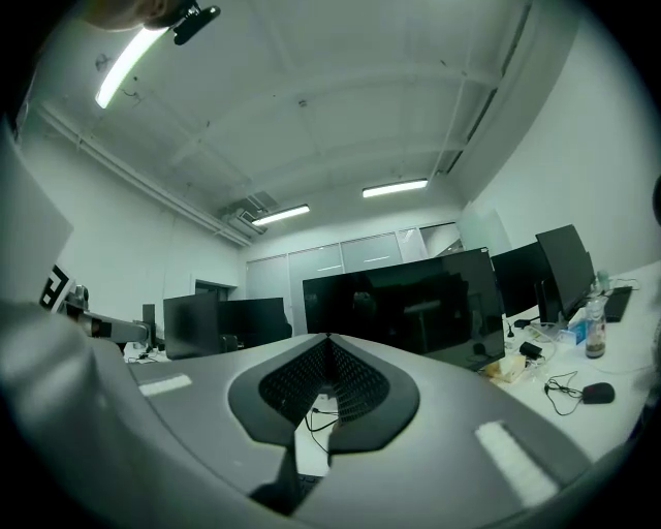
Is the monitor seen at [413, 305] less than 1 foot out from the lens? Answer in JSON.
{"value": false}
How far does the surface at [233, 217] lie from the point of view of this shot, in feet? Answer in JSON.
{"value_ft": 9.5}
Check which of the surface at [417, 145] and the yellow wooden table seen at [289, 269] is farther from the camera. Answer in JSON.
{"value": null}
